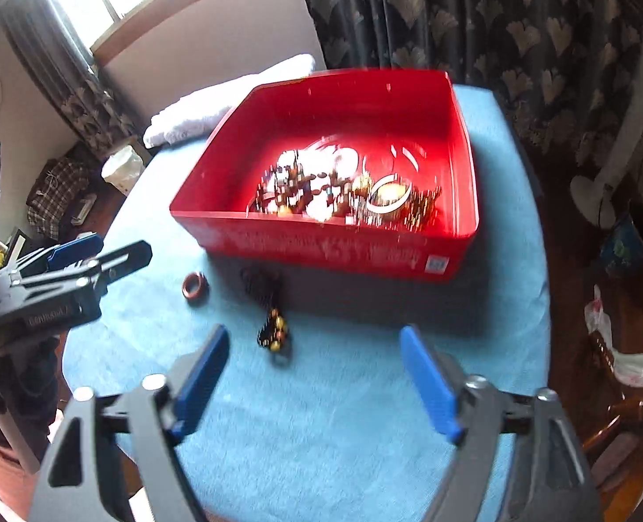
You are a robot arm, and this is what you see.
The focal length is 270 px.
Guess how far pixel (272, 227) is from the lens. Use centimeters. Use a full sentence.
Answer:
The range from the camera to pixel (272, 227) is 19.1 centimetres.
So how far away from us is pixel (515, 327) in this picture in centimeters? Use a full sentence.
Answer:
Looking through the camera, pixel (515, 327) is about 16.8 centimetres away.
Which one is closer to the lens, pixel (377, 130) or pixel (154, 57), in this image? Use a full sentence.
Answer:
The nearer to the camera, of pixel (377, 130) and pixel (154, 57), is pixel (377, 130).
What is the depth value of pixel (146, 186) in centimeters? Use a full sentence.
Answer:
Seen from the camera, pixel (146, 186) lies at a depth of 37.8 centimetres.
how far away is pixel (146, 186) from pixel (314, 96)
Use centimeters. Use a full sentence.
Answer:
The 3D distance between pixel (314, 96) and pixel (146, 186) comes to 30.9 centimetres.
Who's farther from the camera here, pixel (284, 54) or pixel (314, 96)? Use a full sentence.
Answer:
For pixel (284, 54) versus pixel (314, 96), the deeper object is pixel (284, 54).
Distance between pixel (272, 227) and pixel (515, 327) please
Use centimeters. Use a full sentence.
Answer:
Pixel (515, 327) lies at a distance from pixel (272, 227) of about 20.4 centimetres.
